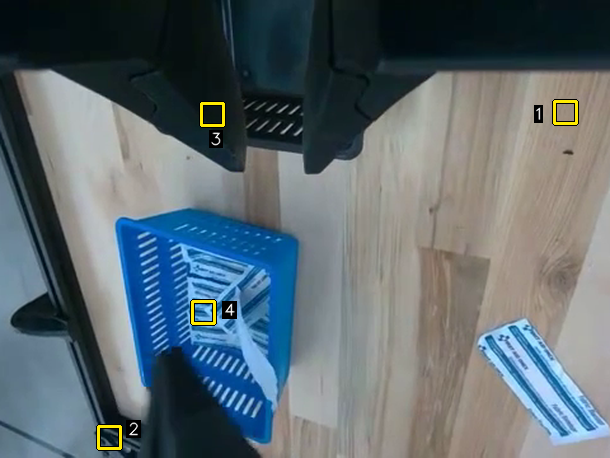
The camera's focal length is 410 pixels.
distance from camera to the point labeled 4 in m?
0.335 metres
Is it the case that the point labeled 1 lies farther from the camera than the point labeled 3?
Yes
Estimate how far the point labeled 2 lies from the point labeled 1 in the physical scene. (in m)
0.545 metres
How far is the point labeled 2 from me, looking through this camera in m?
0.483 metres
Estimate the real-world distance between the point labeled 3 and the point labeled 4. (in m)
0.278 metres
